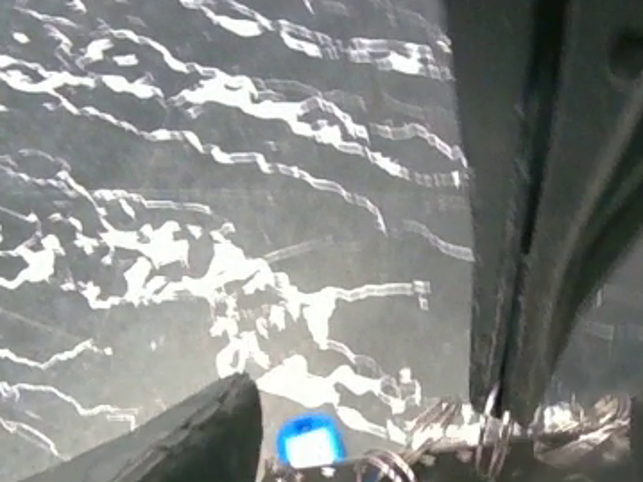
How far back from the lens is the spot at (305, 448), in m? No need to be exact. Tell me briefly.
Estimated at 0.27 m.

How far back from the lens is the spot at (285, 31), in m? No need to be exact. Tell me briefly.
Estimated at 0.45 m.

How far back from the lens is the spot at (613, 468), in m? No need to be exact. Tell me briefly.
Estimated at 0.16 m.

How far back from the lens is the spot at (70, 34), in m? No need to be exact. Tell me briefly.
Estimated at 0.47 m.

